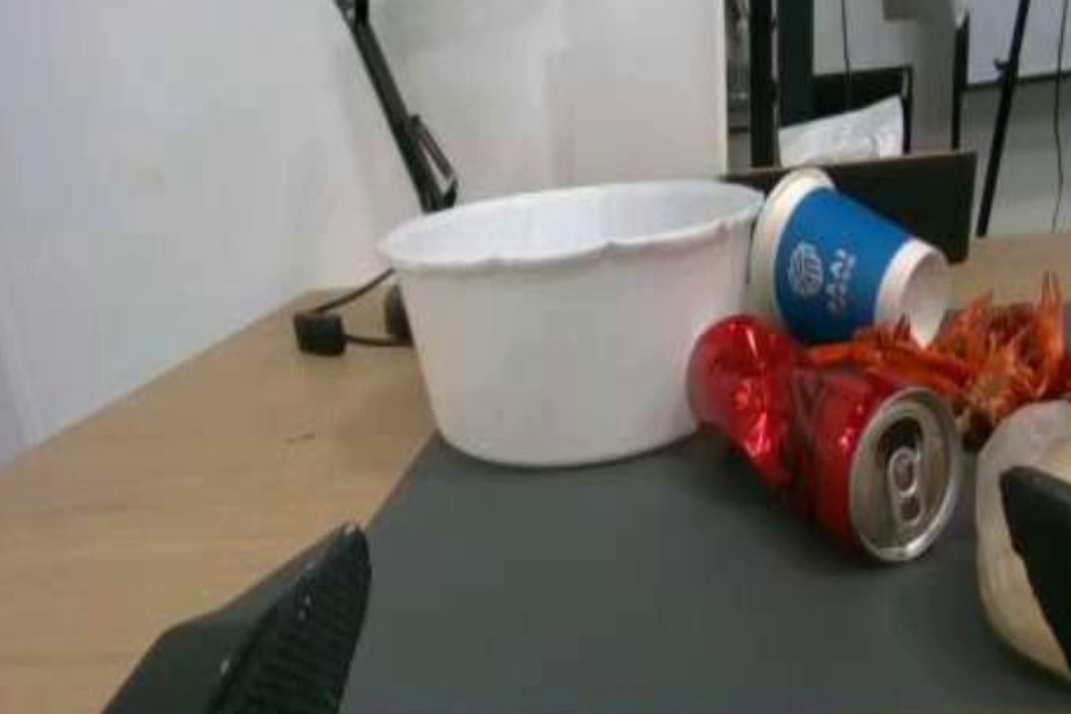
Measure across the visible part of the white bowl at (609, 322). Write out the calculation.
Real size ≈ 17.3 cm
Opposite edges: (416, 342), (736, 310)
Size in pixels = √((736 - 416)² + (342 - 310)²) = 322 px
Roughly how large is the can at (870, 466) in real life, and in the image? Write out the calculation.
Real size ≈ 6.4 cm
Opposite edges: (797, 464), (961, 469)
Size in pixels = √((961 - 797)² + (469 - 464)²) = 164 px
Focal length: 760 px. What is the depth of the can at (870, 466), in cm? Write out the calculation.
Distance = focal length × real size / size in pixels = 760 × 6.4 / 164 = 29.7 cm
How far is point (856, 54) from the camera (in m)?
2.590
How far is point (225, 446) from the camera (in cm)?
50.5
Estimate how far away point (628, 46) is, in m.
0.743
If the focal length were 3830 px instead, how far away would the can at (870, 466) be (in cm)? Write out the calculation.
Distance = focal length × real size / size in pixels = 3830 × 6.4 / 164 = 149.5 cm
